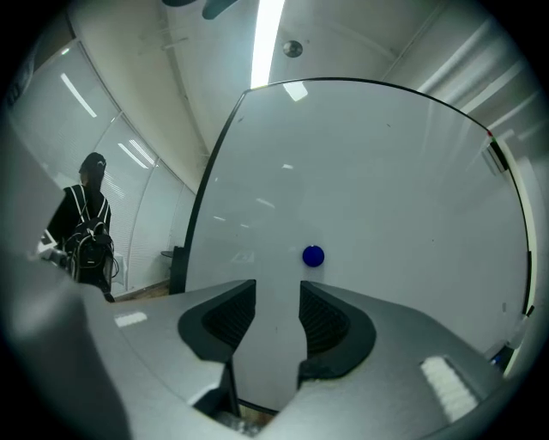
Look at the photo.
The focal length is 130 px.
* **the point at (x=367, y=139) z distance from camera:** 227mm
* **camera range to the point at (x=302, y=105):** 303mm
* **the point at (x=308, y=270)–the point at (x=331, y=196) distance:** 136mm
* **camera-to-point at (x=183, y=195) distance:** 2821mm
